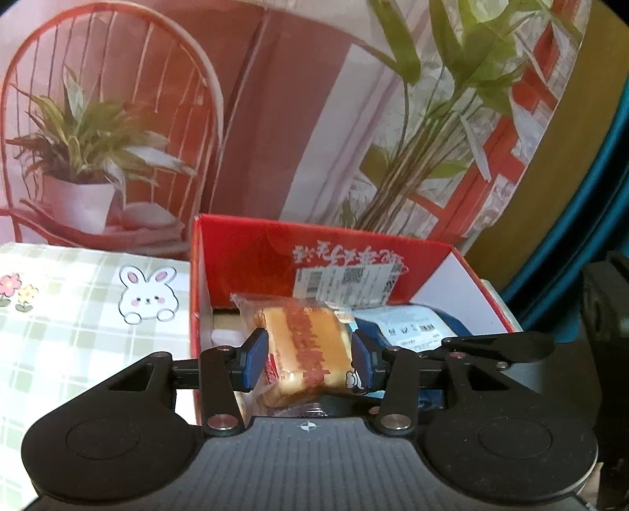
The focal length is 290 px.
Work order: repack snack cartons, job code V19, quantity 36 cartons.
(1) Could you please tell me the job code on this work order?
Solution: The job code on the work order is V19.
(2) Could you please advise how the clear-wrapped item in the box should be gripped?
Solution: Gently, to avoid crushing it
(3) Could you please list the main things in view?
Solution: Gripper, open red box, packaged snacks, checked cloth, printed backdrop, blue fabric
(4) Say which is nearer to the lens: the printed backdrop near (275, 118) or pixel (553, 223).
Solution: printed backdrop near (275, 118)
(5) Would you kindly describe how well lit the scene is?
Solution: Brightly and fairly evenly lit
